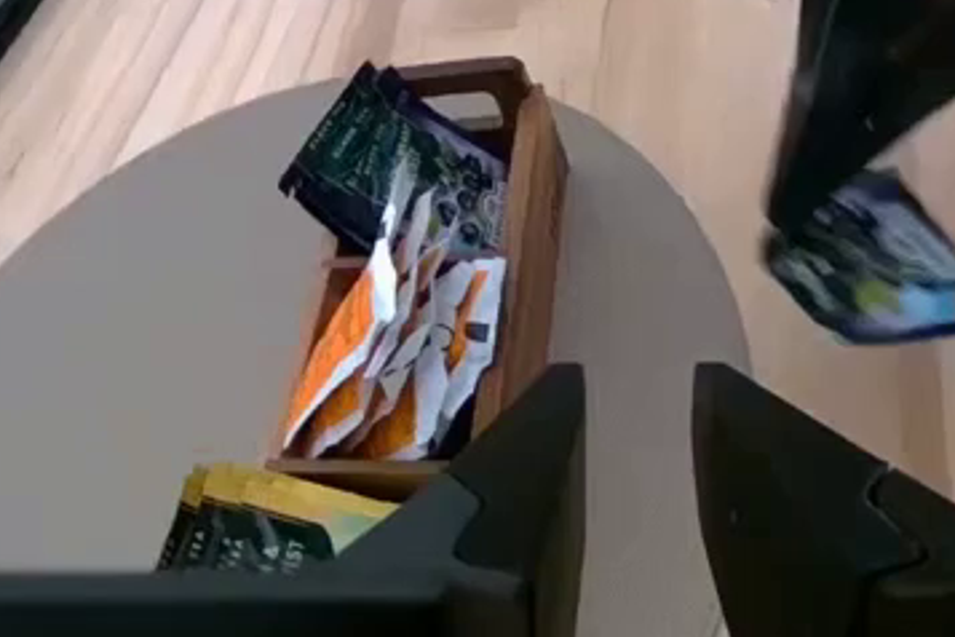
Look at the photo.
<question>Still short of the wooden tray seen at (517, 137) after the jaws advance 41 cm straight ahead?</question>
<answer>Nope.</answer>
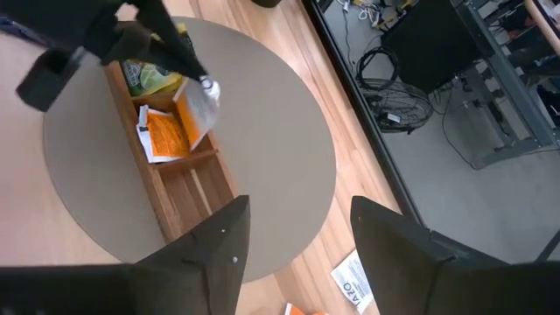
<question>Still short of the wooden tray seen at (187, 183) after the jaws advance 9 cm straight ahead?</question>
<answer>Yep.</answer>
